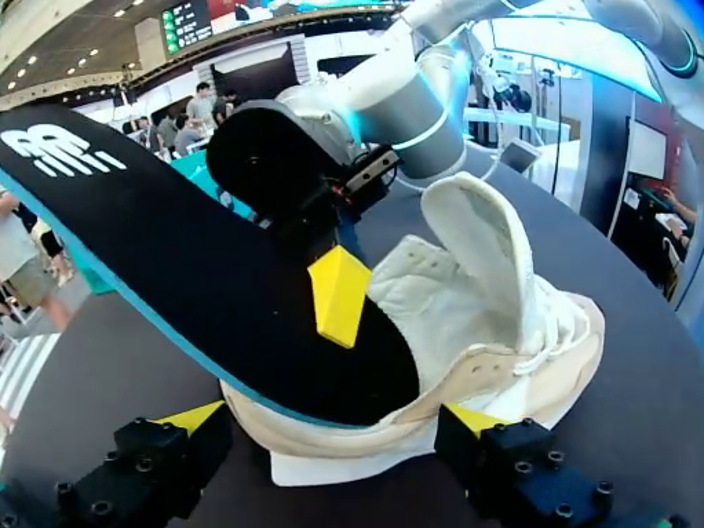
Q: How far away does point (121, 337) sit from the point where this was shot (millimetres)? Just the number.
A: 293
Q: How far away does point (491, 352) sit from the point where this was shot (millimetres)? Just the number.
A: 109
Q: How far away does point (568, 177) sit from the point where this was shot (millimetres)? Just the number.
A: 1480
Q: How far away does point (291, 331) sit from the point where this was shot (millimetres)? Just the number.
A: 102
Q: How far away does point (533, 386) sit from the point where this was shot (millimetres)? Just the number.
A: 134
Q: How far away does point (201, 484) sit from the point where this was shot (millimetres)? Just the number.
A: 61
